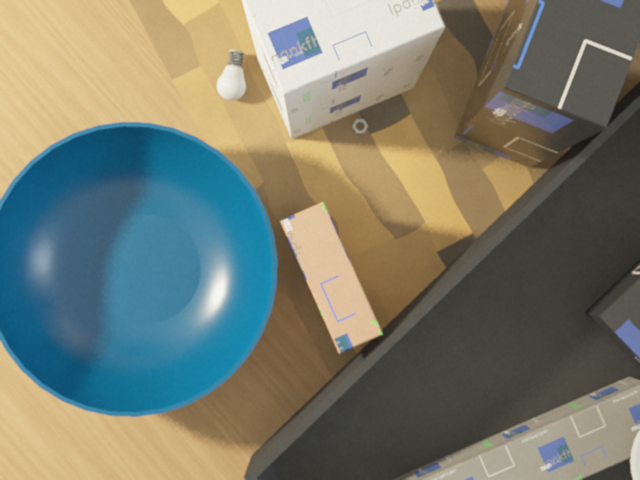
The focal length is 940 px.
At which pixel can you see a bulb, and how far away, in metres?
(232, 77), 0.669 metres

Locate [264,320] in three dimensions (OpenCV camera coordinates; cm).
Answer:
(-3.6, 5.3, 61.9)

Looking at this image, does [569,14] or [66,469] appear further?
[66,469]

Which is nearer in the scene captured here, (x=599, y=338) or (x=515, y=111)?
(x=515, y=111)

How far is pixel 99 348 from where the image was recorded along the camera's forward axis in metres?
0.668

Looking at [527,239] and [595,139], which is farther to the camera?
[527,239]

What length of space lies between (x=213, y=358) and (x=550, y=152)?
26.6cm

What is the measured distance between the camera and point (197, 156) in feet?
2.128

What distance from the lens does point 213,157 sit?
637mm

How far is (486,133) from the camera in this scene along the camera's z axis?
0.629 meters

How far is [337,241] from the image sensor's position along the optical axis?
2.001ft

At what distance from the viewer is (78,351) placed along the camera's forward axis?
66.1 centimetres

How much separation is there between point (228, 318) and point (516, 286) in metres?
0.209

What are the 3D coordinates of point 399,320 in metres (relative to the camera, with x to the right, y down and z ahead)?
(0.054, 0.055, 0.640)

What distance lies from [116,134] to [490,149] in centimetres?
26.3

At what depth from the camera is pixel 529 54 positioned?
50.4cm

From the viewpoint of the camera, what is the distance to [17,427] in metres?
0.680

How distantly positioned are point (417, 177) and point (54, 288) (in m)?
0.273
